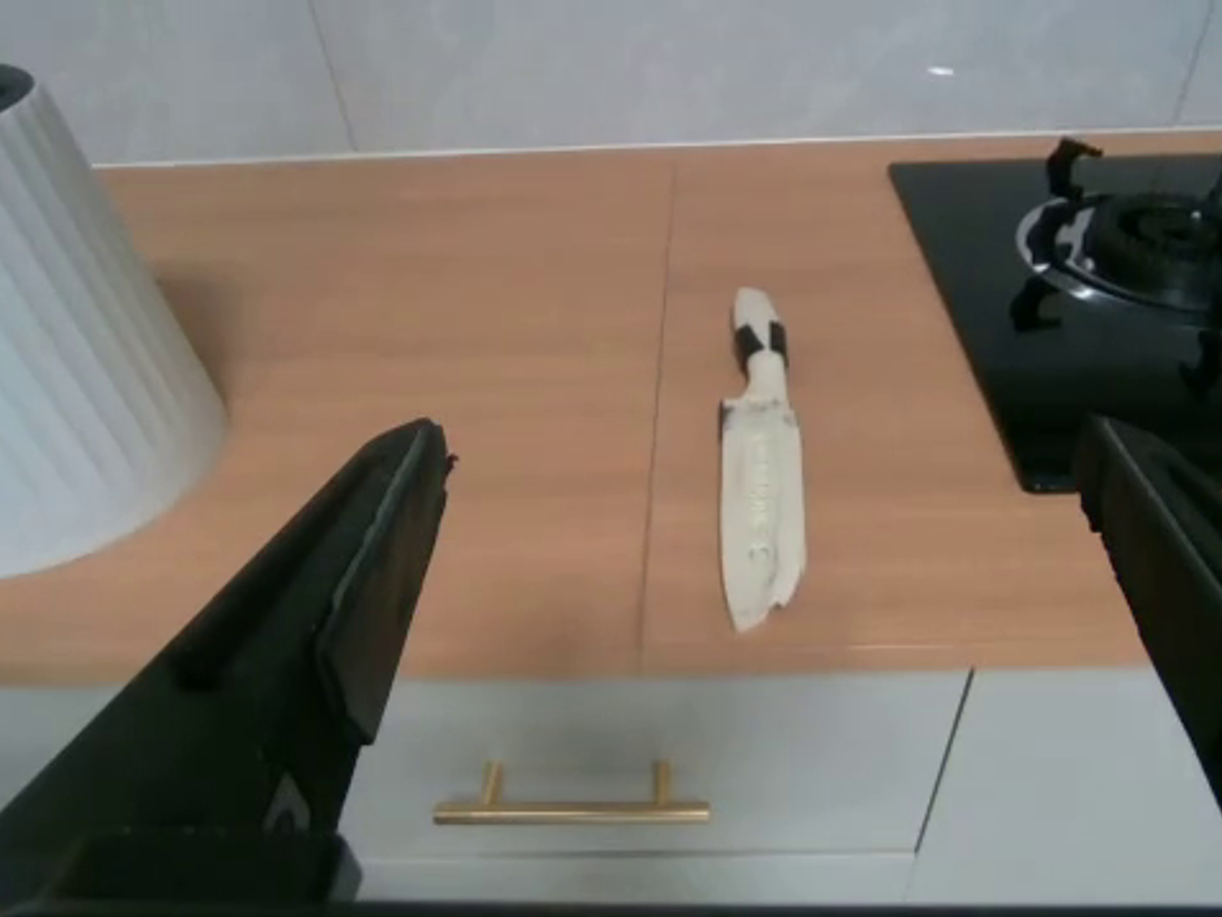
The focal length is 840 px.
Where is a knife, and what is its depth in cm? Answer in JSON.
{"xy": [762, 551], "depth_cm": 35.3}
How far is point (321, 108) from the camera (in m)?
0.747
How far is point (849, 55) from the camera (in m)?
0.723
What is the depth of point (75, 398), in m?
0.394
